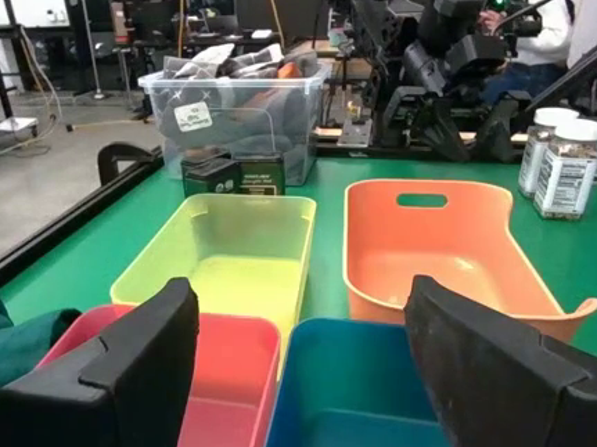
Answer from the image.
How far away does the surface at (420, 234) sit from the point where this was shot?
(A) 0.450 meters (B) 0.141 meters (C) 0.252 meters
A
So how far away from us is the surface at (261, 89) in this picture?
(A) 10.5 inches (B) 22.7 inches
B
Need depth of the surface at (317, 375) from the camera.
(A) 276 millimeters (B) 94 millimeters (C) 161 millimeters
A
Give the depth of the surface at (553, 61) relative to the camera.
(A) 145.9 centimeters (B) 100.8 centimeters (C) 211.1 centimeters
C
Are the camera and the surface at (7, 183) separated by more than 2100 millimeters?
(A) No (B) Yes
B
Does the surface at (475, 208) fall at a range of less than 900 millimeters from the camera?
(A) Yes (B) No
A
